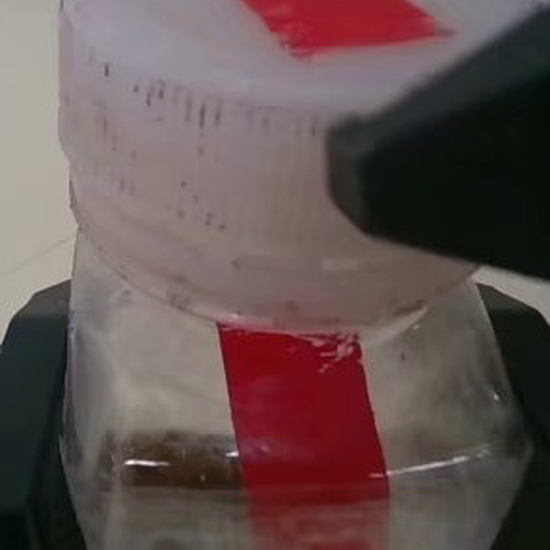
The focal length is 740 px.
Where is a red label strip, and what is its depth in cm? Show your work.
Position in the image: (314, 463)
Endpoints: (249, 498), (386, 482)
Span in the image = √((386 − 249)² + (498 − 482)²) = 138 px
Physical span ≈ 1.1 cm
Distance from the camera = focal length × physical span ÷ span in the image = 740 × 1.1 ÷ 138 = 5.9 cm
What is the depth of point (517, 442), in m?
0.062
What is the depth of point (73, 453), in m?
0.063
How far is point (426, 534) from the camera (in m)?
0.061
